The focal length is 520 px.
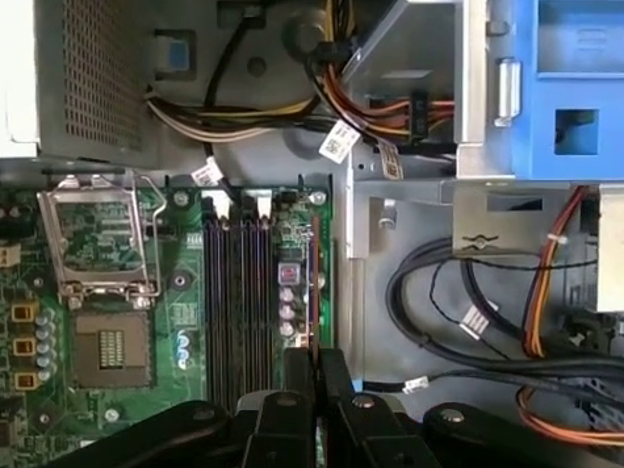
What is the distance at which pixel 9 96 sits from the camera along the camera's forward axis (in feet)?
0.402

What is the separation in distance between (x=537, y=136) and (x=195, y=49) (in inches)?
7.89

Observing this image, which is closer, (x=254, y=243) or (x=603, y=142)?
(x=603, y=142)

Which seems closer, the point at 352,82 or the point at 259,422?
the point at 259,422

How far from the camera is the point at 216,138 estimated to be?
0.870ft

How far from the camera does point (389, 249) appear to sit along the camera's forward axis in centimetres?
29.6

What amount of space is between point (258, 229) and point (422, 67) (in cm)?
11.3

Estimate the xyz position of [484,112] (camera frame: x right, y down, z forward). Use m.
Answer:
(0.042, -0.030, 0.128)

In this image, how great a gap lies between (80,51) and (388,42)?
98 mm

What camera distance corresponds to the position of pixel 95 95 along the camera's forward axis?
16.9 cm

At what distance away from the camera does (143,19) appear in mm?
244

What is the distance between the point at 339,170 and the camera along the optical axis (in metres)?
0.284

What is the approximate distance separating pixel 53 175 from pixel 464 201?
20.7 cm

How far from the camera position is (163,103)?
249mm

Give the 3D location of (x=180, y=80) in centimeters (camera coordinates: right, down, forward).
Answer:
(-7.0, -8.2, 27.1)

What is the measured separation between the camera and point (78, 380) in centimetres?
26.9

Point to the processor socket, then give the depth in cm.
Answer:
[112,350], 27.1 cm

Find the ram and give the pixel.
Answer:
(314,293)

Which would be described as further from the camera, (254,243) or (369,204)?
(369,204)
